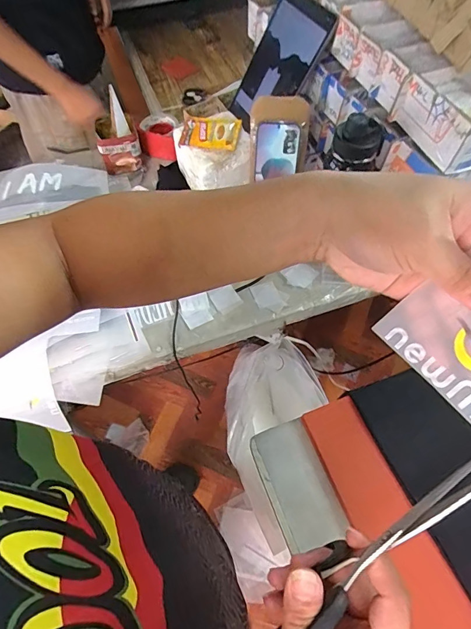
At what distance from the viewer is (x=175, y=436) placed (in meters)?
1.406

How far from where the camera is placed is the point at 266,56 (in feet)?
2.476

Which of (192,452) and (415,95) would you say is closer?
(415,95)

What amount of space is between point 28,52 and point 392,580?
1151 mm

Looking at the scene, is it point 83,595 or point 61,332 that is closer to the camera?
point 83,595

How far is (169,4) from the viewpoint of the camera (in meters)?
1.293

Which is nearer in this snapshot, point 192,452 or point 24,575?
point 24,575

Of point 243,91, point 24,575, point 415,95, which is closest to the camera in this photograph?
point 24,575

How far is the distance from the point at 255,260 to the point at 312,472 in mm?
301

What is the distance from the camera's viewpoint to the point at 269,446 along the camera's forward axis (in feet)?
1.563

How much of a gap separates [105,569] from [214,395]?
120.6 cm

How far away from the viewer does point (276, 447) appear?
1.551 feet

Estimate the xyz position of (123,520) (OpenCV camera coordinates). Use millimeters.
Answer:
(-82, 151, 283)

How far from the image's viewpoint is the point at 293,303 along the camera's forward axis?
73.1cm

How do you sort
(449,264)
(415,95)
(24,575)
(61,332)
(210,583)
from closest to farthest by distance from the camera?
(24,575) < (449,264) < (210,583) < (415,95) < (61,332)

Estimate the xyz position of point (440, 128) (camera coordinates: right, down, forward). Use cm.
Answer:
(27.8, -25.3, 52.3)

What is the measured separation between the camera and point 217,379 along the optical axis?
142.9 cm

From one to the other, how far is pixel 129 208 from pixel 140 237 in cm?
2.8

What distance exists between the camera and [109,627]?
0.220 m

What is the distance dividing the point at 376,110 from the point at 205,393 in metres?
1.080

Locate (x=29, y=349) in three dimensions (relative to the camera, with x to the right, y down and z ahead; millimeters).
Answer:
(-337, 57, 630)

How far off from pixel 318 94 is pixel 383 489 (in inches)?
27.34

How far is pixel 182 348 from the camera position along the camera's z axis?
2.260 ft
